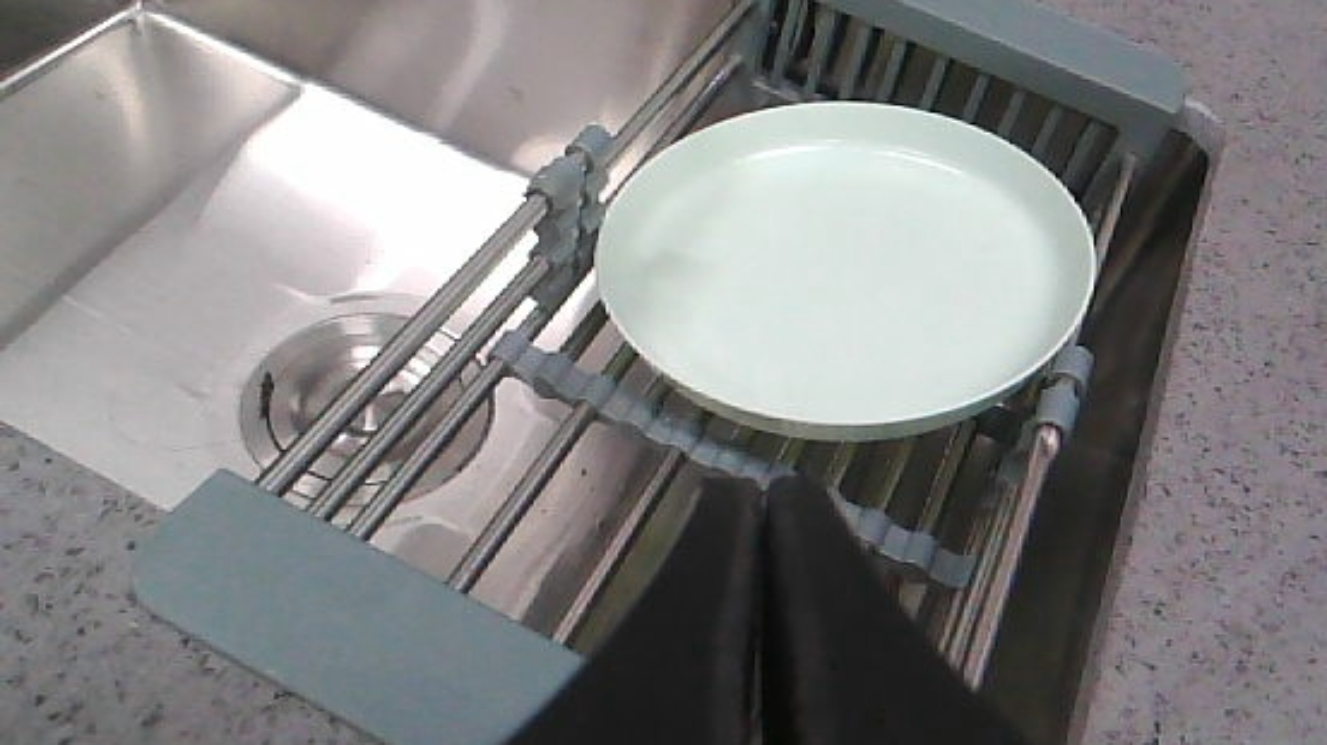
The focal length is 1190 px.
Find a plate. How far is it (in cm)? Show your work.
Position in the image: (842, 270)
Edge pixels: (597, 270), (1095, 270)
Size in pixels = 1095 - 597 = 498 px
Physical size ~ 17.6 cm
Depth = focal length * physical size / size in pixels = 1190 * 17.6 / 498 = 42.1 cm
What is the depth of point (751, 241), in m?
0.466
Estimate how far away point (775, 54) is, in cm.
53.8
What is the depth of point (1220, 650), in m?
0.308
